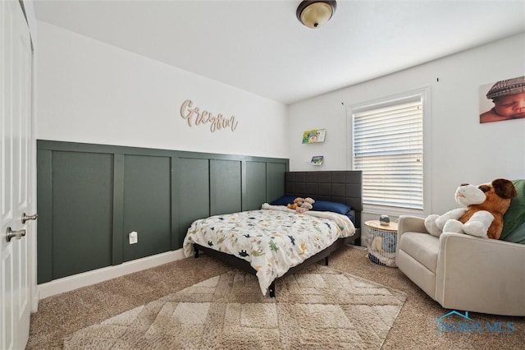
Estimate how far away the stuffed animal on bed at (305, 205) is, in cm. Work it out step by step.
Opposite edges: (295, 203), (314, 202)
Physical span ≈ 28.9 cm
Span in the image = √((314 - 295)² + (203 - 202)²) = 19 px
Focal length ≈ 230 px
Distance from the camera = focal length · physical span / span in the image = 230 · 28.9 / 19 = 349.8 cm
